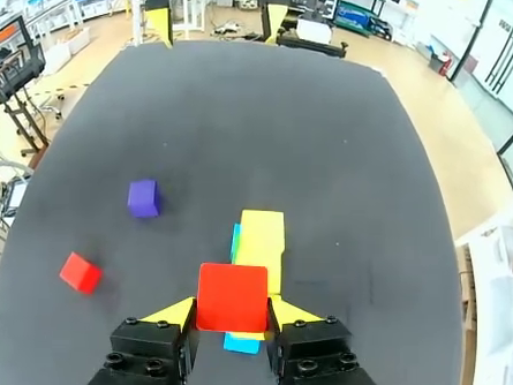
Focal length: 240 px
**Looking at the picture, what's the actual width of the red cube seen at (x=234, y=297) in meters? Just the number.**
0.030

